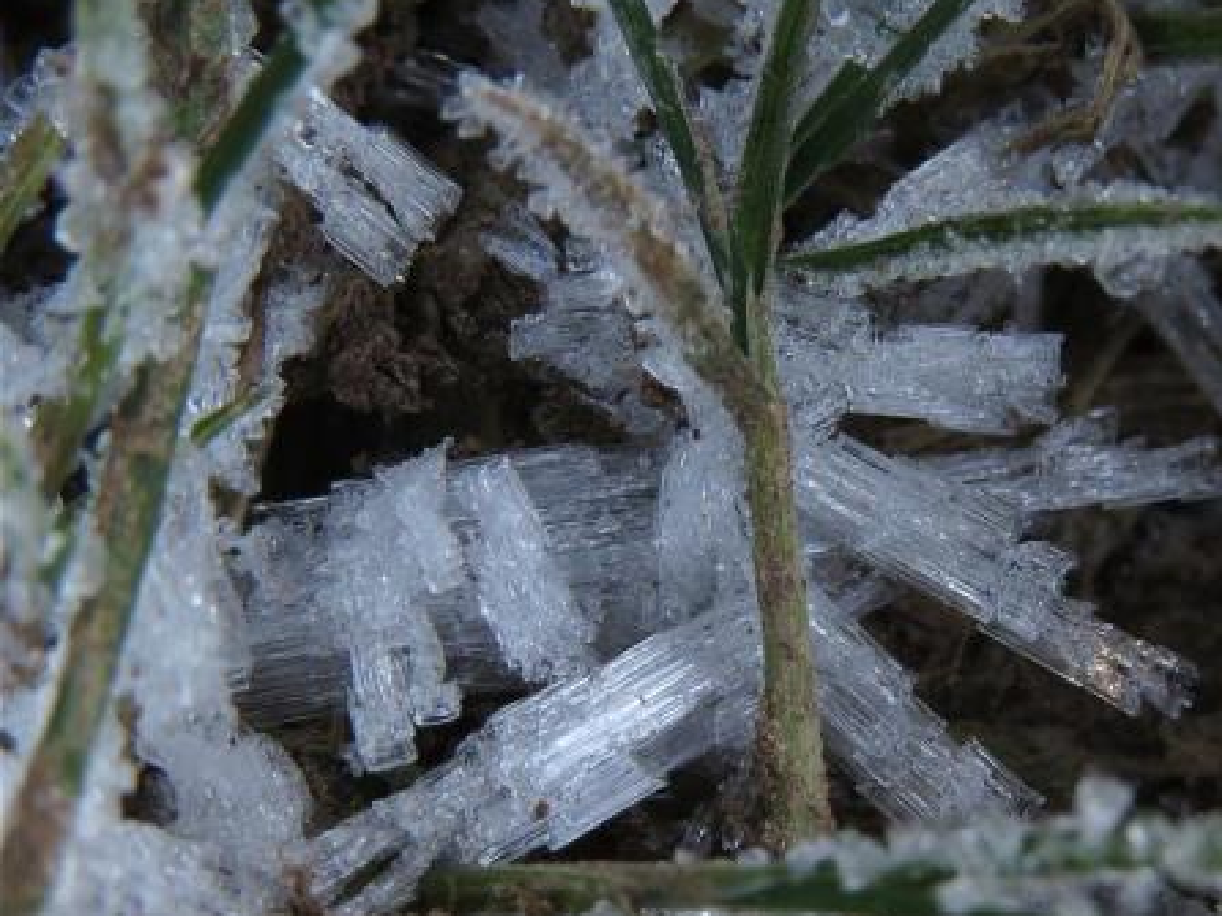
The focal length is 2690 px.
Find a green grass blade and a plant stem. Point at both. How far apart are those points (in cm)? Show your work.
Green grass blade: pixel (1037, 236), depth ≈ 14.1 cm
Plant stem: pixel (780, 624), depth ≈ 14.2 cm
Difference in the image plane ≈ 2.4 cm
Depth difference = 14.2 - 14.1 = 0.1 cm
Total distance = √(difference in the image plane² + depth difference²) = √(2.4² + 0.1²) = 2.4 cm
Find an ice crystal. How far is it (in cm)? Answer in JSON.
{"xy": [364, 190], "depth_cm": 15.3}
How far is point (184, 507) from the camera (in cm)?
13.7
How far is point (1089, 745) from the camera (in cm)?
16.6
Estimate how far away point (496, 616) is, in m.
0.148
